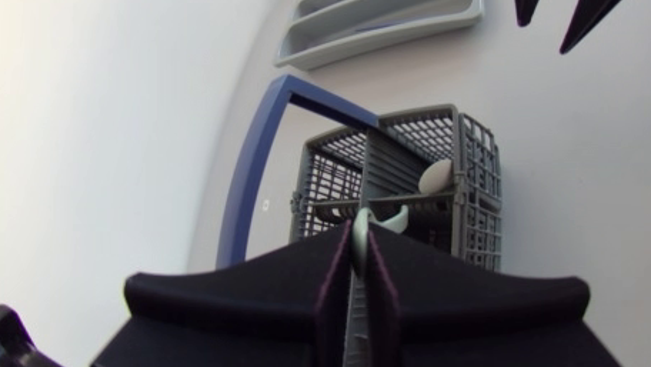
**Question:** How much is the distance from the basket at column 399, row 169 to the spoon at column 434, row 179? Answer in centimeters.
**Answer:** 7.9 cm

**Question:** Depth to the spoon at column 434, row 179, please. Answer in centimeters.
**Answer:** 18.6 cm

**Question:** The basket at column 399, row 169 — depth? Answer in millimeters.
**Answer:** 265 mm

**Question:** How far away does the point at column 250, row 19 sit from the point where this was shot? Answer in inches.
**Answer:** 30.4 in

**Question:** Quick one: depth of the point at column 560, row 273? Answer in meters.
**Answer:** 0.211 m

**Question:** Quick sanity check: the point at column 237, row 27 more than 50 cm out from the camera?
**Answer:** yes

